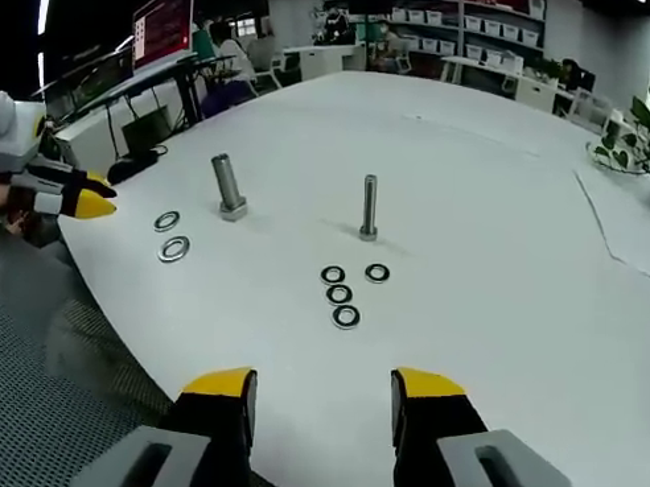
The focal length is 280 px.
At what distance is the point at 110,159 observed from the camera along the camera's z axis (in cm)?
148.3

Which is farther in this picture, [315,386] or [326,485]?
[315,386]

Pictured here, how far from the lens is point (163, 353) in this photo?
0.559 ft

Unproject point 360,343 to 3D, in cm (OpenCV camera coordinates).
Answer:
(2.4, 6.6, 17.5)

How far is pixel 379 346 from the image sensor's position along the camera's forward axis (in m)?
0.17

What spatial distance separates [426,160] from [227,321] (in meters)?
0.32

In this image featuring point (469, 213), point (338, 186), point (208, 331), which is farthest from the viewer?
point (338, 186)

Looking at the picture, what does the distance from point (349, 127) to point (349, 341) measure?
1.309 ft

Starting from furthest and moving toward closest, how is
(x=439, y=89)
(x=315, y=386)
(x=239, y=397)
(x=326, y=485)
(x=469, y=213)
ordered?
(x=439, y=89) → (x=469, y=213) → (x=315, y=386) → (x=326, y=485) → (x=239, y=397)

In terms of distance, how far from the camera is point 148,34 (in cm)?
54.8

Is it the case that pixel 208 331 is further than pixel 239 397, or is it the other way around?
pixel 208 331

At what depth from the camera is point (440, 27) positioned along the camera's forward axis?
3.53 metres

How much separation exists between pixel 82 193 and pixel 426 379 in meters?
0.32

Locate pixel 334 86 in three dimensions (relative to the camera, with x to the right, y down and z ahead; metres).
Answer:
(0.037, -0.492, 0.775)

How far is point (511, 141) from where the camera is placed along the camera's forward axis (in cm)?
43.5

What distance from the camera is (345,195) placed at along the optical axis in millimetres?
303

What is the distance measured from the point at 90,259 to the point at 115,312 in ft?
0.40

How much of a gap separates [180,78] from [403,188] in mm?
811

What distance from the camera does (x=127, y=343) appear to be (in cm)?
17.4

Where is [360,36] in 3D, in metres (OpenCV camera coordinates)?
(0.563, -3.066, 3.265)

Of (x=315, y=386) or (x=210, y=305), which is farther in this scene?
(x=210, y=305)

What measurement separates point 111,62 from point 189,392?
5268mm

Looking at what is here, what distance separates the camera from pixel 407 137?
0.42 meters
